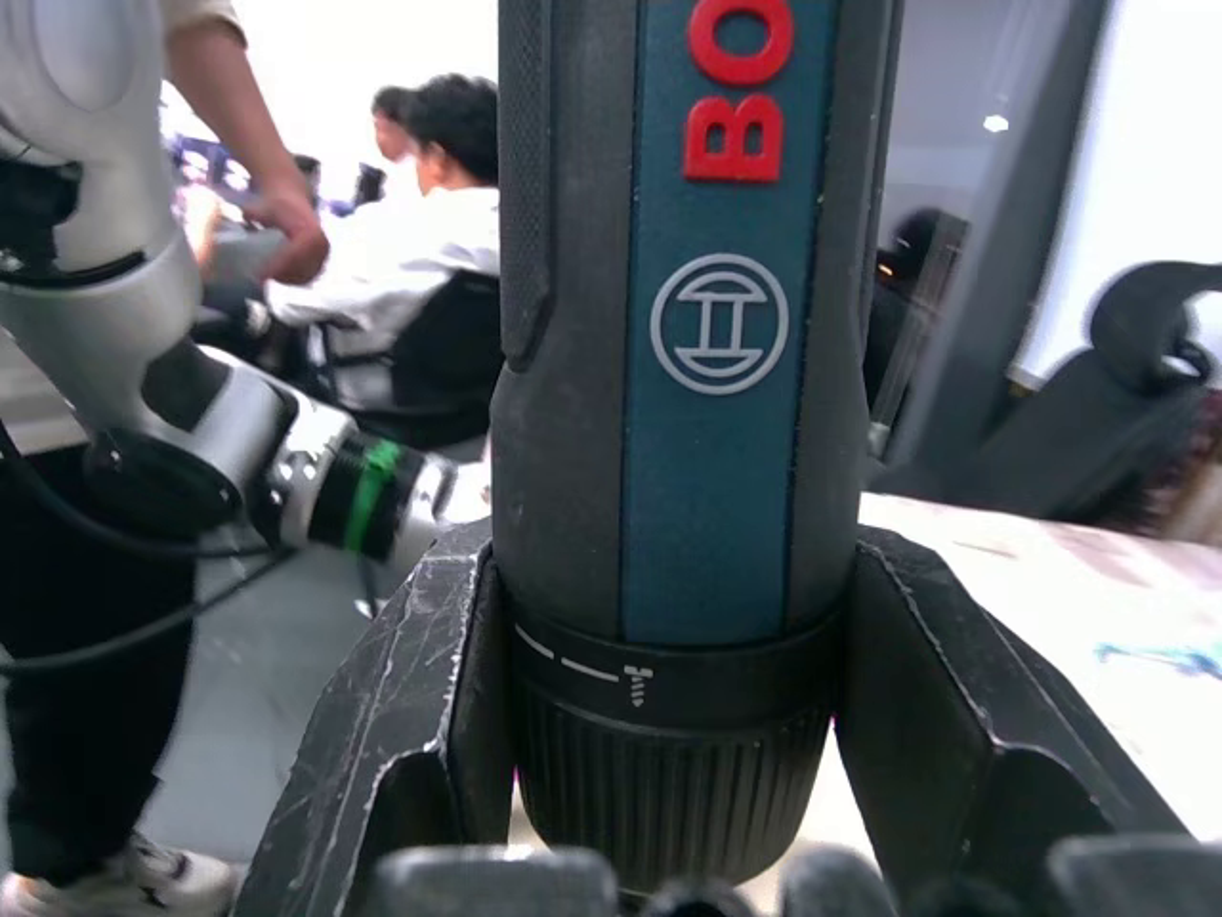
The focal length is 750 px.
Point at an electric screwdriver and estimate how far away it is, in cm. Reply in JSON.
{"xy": [690, 142], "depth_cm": 6.0}
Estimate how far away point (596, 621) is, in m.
0.072
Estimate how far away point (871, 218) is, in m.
0.066
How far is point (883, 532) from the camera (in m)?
0.082
